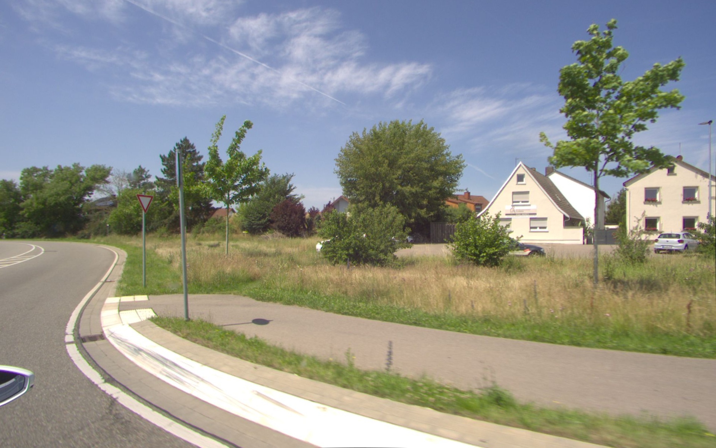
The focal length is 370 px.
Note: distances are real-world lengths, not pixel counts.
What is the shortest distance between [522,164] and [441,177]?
28.3 feet

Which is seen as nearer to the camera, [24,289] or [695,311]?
[695,311]

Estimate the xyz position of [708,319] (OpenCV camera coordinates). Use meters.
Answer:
(5.44, 1.33, 5.69)

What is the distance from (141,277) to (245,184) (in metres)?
7.02

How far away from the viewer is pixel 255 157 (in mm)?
17861

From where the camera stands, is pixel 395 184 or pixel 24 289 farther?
pixel 395 184

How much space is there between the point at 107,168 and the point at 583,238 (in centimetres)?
7126

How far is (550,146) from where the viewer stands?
769cm

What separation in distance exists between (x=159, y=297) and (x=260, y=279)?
9.23 ft

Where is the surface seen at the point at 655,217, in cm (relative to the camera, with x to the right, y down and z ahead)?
(2833, -122, 3488)

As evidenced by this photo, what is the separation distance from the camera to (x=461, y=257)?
14.3m

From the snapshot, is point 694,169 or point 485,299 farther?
point 694,169

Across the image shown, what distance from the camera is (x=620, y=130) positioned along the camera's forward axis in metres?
7.38

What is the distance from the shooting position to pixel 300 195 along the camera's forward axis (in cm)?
5145

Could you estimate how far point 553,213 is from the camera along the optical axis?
122ft

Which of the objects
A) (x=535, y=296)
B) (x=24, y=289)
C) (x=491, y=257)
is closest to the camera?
(x=535, y=296)

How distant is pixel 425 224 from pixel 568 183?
20.6 m

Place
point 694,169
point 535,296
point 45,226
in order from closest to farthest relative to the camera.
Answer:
point 535,296, point 694,169, point 45,226

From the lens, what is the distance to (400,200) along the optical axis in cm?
3940

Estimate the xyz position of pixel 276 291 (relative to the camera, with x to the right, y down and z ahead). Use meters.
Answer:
(-2.22, 1.56, 9.90)

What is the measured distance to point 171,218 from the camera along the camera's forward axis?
2023 inches

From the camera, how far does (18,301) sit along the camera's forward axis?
8.86 meters

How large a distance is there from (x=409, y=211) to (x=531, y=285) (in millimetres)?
30934
